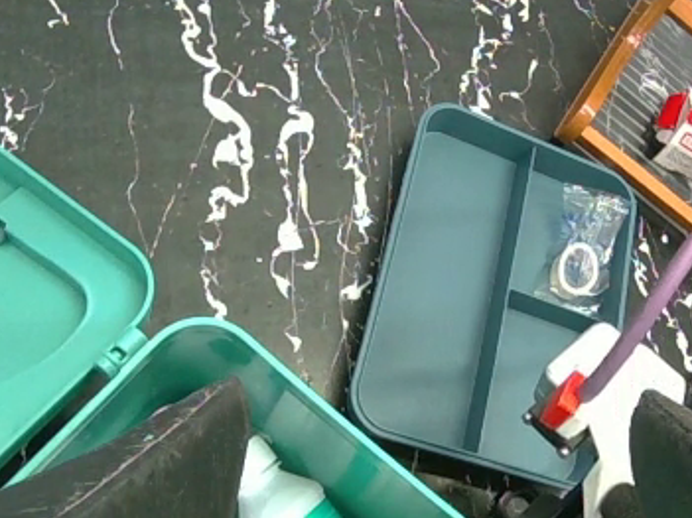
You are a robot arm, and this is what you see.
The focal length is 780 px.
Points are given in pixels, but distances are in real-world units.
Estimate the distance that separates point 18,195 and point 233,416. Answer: 22.1 centimeters.
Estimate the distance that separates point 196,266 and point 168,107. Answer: 9.8 centimeters.
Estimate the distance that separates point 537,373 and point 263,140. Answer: 21.6 centimeters.
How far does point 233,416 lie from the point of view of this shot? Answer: 14.6 centimeters.
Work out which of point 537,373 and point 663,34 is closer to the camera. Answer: Point 537,373.
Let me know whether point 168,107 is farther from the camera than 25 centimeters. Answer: Yes.
